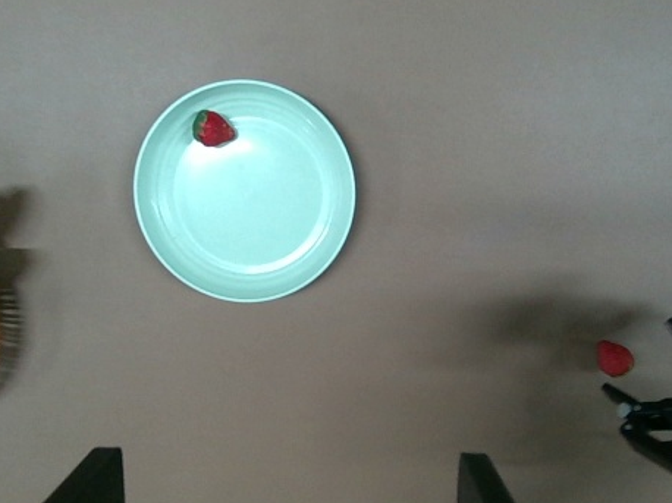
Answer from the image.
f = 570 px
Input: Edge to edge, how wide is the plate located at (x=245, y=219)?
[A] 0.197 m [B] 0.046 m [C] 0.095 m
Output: A
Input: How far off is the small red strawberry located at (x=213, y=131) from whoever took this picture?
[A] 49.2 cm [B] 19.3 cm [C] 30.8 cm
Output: A
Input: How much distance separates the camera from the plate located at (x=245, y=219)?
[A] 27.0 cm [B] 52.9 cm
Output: B
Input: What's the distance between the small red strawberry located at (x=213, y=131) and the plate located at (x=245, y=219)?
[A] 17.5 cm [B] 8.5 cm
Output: B
